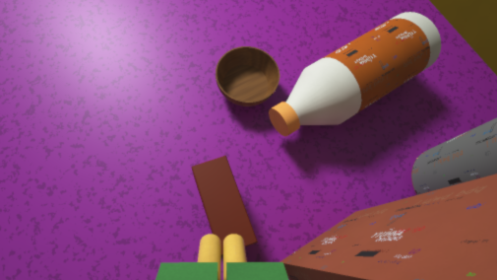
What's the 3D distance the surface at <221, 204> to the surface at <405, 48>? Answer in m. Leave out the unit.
0.220
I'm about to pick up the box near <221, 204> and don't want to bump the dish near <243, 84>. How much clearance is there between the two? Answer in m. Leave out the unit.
0.064
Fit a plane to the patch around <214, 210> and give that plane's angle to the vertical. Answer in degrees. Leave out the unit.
90
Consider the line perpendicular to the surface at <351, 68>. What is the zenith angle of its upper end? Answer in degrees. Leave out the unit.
0
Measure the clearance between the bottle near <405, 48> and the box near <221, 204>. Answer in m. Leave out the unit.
0.062
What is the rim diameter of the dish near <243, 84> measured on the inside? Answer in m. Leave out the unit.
0.063
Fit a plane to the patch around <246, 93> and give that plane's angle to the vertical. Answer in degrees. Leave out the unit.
90
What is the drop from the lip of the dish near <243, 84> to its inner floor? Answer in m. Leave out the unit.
0.021
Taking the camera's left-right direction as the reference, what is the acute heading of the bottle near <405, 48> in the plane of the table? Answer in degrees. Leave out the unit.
34
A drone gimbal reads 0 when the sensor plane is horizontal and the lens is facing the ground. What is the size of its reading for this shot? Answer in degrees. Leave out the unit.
21
